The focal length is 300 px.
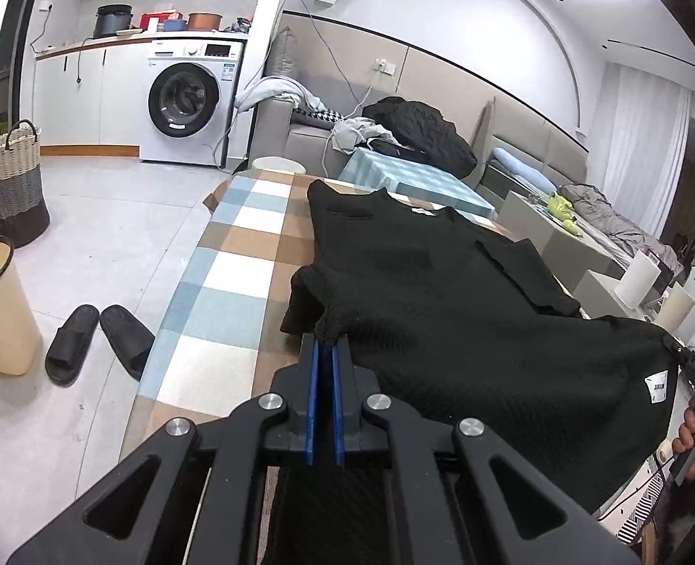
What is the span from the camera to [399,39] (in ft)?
6.827

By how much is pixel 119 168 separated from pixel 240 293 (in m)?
2.326

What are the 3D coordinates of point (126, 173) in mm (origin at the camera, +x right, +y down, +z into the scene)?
(-1634, -794, 1677)

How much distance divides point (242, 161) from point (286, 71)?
79.0 cm

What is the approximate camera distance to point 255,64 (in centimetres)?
164.4

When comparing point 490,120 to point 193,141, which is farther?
point 490,120

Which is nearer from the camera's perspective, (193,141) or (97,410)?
(97,410)

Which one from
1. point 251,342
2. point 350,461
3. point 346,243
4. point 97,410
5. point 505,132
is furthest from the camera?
point 505,132

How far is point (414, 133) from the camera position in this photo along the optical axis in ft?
6.333

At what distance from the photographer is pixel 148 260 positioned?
1.101 m

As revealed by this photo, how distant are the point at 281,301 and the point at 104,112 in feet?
9.005

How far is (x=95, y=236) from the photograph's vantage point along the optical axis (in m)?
1.088

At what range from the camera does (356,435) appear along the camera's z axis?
73 mm

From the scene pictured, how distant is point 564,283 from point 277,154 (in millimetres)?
1822

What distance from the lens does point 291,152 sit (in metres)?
1.852

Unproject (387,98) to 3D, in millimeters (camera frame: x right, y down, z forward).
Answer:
(370, -1568, 2208)

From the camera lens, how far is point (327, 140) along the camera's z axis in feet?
6.007

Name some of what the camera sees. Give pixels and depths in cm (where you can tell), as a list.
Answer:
- white label (657, 388)
- table (236, 271): 36.0 cm
- black knitted garment (454, 300)
